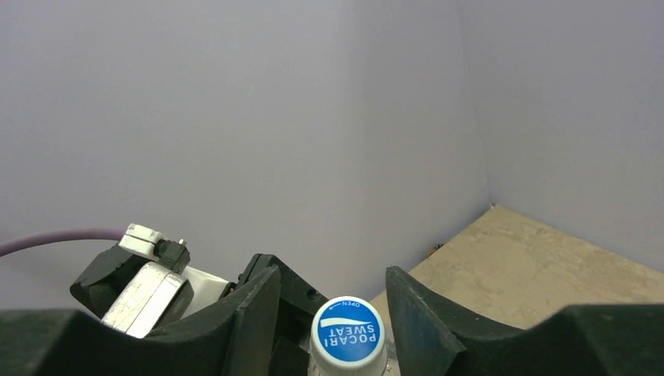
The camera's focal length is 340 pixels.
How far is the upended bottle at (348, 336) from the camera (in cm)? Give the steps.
Real span ≈ 3.0 cm
Opposite edges: (311, 336), (385, 336)
Span in pixels = 385 - 311 = 74 px
Distance = focal length · real span / span in pixels = 340 · 3.0 / 74 = 13.8 cm
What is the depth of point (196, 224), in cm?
63.9
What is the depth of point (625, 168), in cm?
60.4
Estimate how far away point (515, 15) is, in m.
0.627
